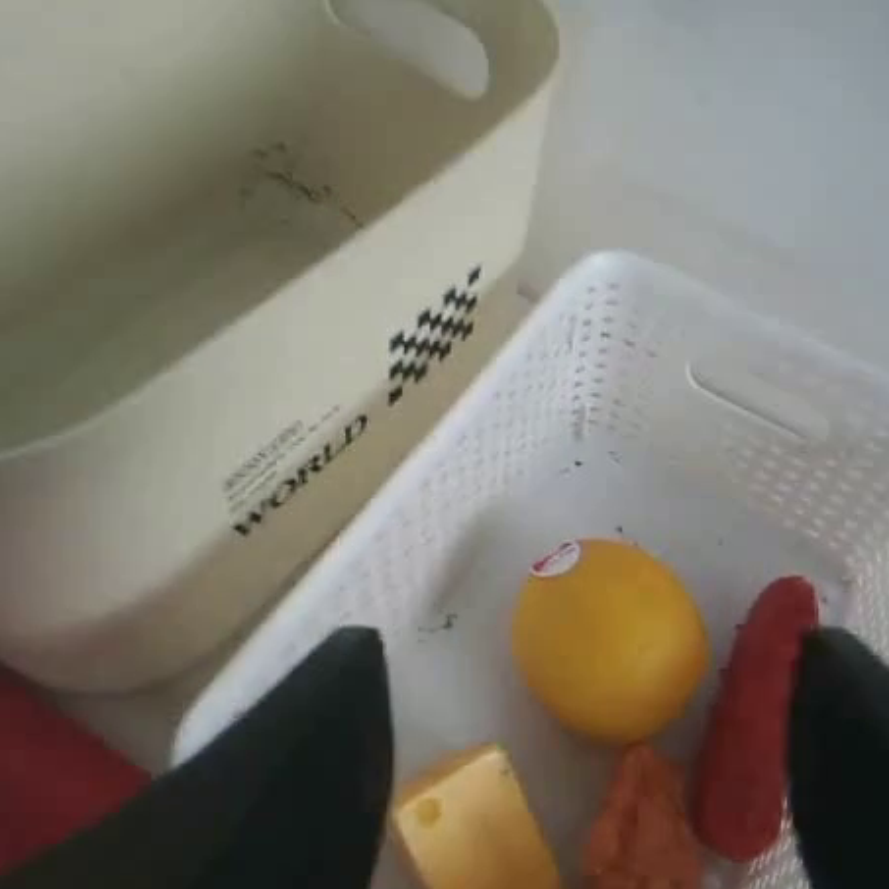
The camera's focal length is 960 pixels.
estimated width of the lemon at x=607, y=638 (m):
0.056
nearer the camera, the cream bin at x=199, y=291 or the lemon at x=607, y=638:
lemon
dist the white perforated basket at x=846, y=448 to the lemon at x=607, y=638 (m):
0.111
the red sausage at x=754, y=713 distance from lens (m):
0.287
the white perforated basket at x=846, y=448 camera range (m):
0.328
